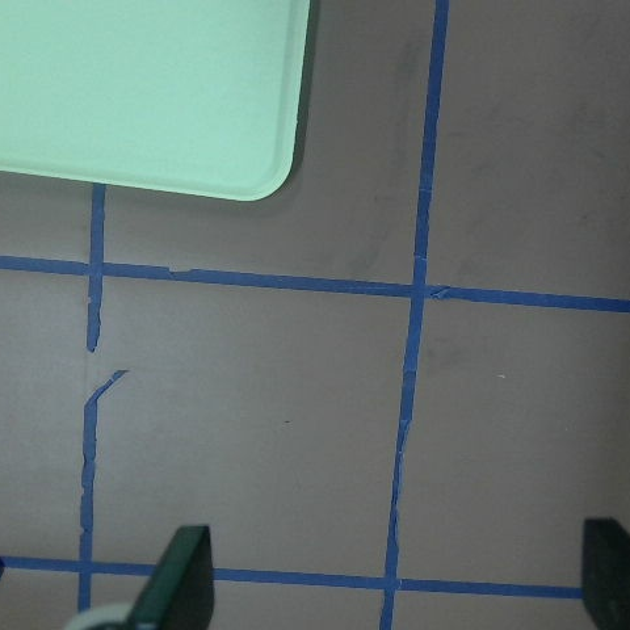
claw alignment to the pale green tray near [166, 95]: 14.7 centimeters left and 18.9 centimeters up
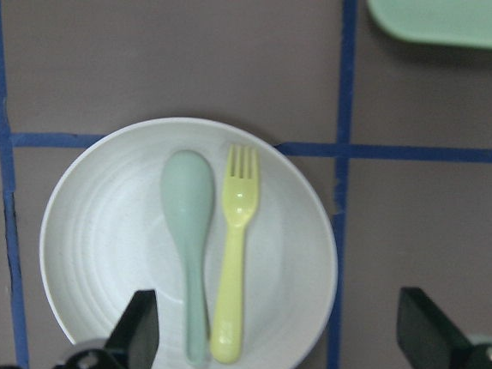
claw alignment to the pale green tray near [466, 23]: 13.1 centimeters right and 13.4 centimeters up
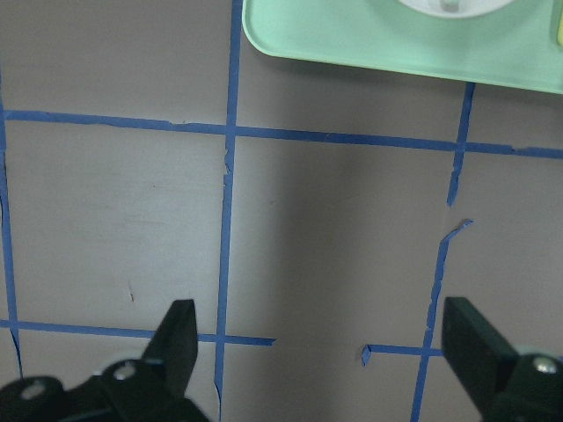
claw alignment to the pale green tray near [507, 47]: 19.5 centimeters right and 14.3 centimeters up
